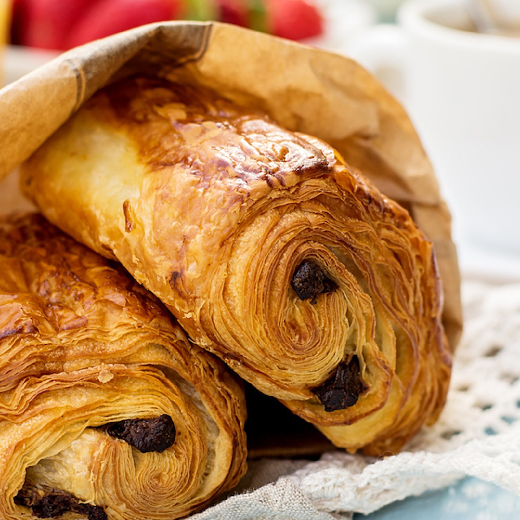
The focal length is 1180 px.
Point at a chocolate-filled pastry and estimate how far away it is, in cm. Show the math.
Location: (259, 252)
Edge pixels: (75, 115), (443, 396)
Apparent size = sqrt((443 - 75)^2 + (396 - 115)^2) = 463 px
Real size ≈ 10.6 cm
Depth = focal length * real size / apparent size = 1180 * 10.6 / 463 = 27.0 cm
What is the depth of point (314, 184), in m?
0.26
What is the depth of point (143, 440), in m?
0.26
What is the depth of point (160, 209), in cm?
26.2
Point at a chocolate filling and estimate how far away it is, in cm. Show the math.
Location: (145, 433)
Edge pixels: (105, 430), (175, 435)
Apparent size = sqrt((175 - 105)^2 + (435 - 430)^2) = 70 px
Real size ≈ 1.6 cm
Depth = focal length * real size / apparent size = 1180 * 1.6 / 70 = 27.0 cm
